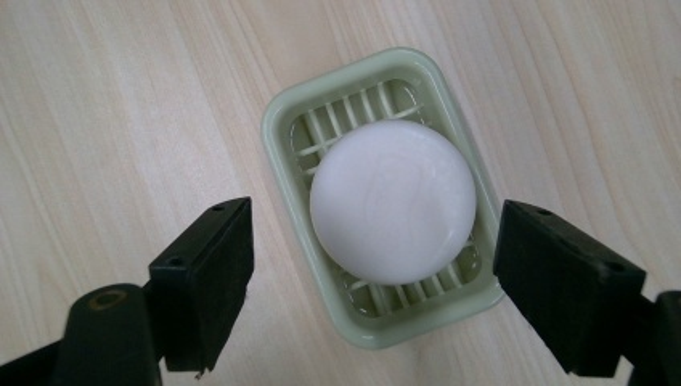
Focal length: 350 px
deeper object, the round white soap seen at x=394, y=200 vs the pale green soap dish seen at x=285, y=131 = The pale green soap dish
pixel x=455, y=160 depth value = 13 cm
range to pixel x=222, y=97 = 19 cm
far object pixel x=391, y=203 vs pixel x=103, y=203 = Pixel x=103, y=203
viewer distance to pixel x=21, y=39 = 19 cm
